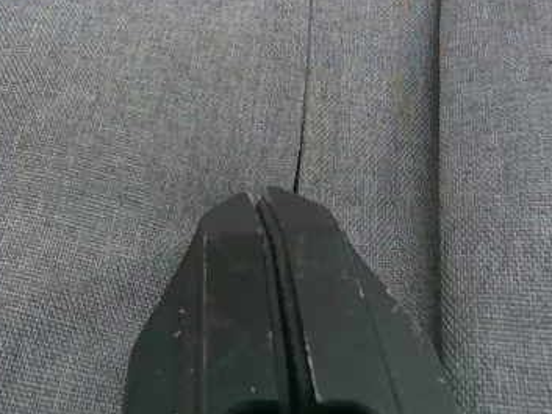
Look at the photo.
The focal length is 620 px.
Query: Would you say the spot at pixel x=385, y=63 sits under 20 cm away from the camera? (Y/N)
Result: Y
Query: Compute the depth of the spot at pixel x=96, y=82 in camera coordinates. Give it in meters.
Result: roughly 0.103 m
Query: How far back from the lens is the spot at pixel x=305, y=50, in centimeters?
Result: roughly 11.5 cm
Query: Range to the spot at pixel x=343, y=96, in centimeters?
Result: roughly 11.1 cm
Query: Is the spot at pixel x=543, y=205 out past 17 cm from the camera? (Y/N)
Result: N
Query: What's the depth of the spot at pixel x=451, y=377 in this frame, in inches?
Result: roughly 3.2 in
